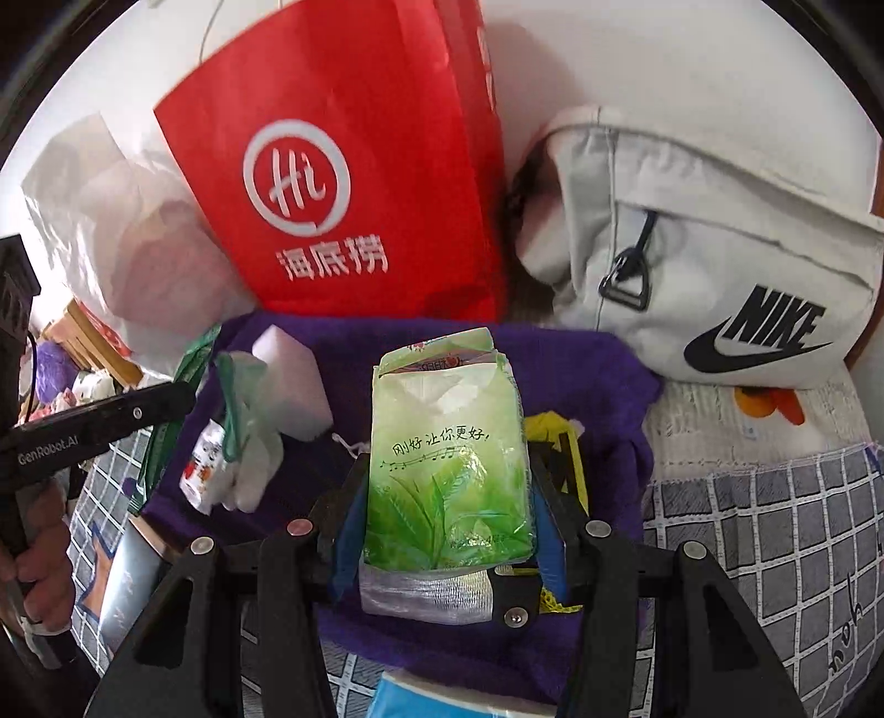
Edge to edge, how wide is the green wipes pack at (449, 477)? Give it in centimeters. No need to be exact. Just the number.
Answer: 5
